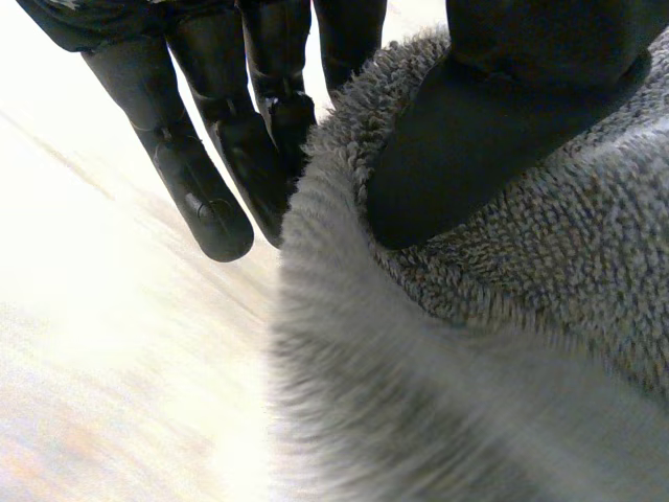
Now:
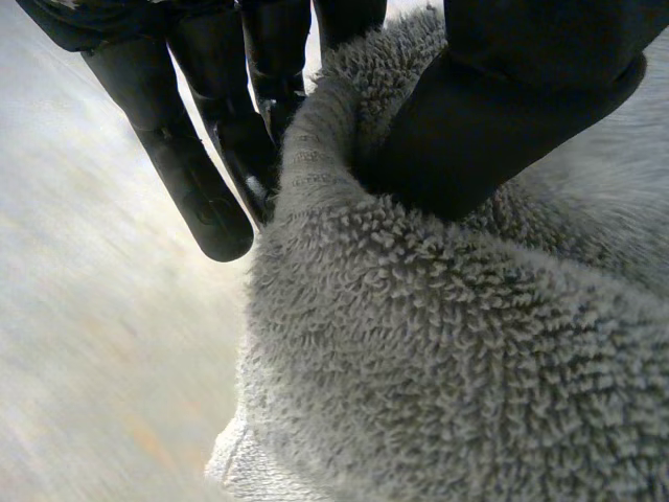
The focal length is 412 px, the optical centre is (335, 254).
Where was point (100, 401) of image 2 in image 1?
out of view
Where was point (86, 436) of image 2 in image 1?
out of view
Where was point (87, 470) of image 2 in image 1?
out of view
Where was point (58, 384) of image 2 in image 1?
out of view
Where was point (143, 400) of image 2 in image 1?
out of view
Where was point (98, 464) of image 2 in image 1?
out of view
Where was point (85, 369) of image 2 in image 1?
out of view
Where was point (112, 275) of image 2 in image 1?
out of view
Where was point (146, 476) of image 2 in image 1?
out of view
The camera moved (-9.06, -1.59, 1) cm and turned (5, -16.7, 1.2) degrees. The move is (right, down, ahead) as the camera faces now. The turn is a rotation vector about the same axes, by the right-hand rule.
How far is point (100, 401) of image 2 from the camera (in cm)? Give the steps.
Match in image 1: out of view, so can't triangulate
Depth ≈ 55.6 cm
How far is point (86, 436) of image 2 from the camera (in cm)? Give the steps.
Match in image 1: out of view, so can't triangulate
Depth ≈ 53.6 cm
